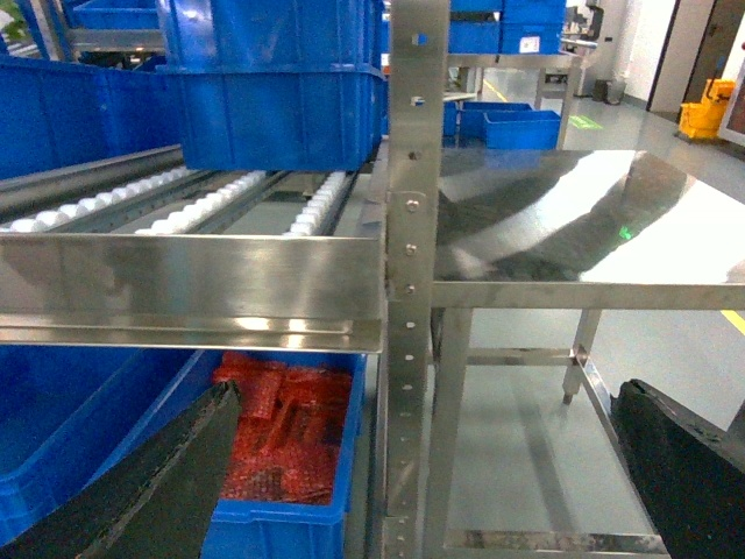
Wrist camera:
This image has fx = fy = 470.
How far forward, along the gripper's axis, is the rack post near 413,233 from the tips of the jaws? 37.1 cm.
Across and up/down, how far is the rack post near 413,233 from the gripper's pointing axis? 2.0 cm to the right, 12.2 cm down.
